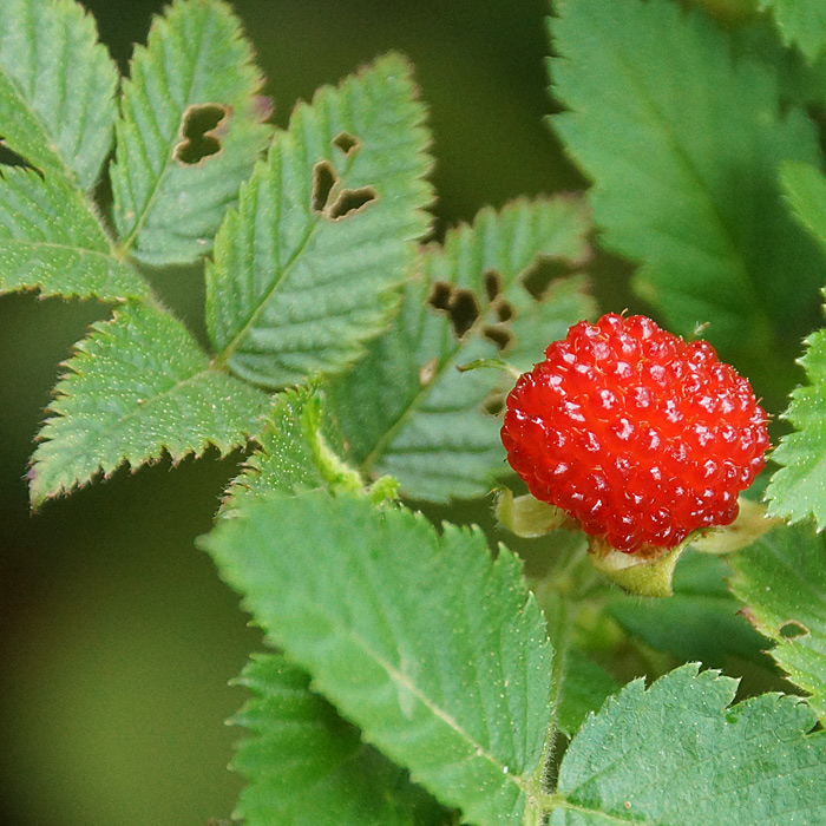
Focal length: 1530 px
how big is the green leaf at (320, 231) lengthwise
~0.026 m
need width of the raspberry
~0.017 m
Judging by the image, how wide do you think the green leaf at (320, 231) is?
~0.013 m
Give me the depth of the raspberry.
~0.097 m
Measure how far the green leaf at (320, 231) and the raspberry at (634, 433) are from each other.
~0.029 m
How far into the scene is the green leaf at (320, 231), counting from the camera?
~0.110 m
